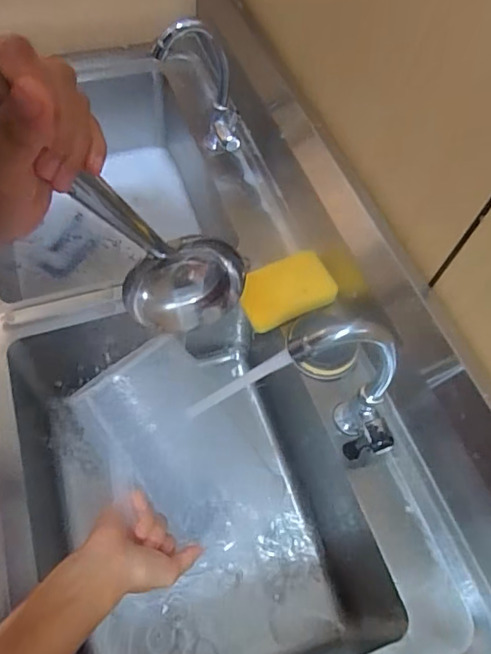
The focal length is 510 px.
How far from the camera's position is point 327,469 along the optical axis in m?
0.594

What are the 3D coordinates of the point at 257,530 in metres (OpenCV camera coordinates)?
(0.012, 0.263, 0.683)

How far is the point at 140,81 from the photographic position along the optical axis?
2.748 feet

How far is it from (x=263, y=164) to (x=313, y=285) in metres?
0.238

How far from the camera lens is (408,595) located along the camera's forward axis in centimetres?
49.4

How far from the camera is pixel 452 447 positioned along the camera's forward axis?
0.582 m

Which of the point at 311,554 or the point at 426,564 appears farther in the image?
the point at 311,554

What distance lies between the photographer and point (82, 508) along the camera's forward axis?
25.96 inches

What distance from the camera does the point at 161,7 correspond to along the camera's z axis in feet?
2.651

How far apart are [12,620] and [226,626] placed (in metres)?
0.325

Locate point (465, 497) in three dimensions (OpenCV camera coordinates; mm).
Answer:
(233, 181, 573)

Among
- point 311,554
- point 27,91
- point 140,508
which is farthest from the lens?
point 311,554

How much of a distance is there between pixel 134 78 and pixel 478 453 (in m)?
0.752

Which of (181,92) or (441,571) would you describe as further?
(181,92)

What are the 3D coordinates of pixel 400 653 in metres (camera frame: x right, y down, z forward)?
(0.132, 0.283, 0.467)

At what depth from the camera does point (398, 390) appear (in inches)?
23.76

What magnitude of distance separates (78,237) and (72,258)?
0.134 ft

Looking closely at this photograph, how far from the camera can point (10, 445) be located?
51.4 centimetres

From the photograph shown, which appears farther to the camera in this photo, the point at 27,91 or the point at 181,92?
the point at 181,92

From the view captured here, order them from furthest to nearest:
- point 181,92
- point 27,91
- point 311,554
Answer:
point 181,92 > point 311,554 > point 27,91

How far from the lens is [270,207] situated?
0.716 meters

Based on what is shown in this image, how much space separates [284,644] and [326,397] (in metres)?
0.297

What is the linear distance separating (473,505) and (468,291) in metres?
0.238
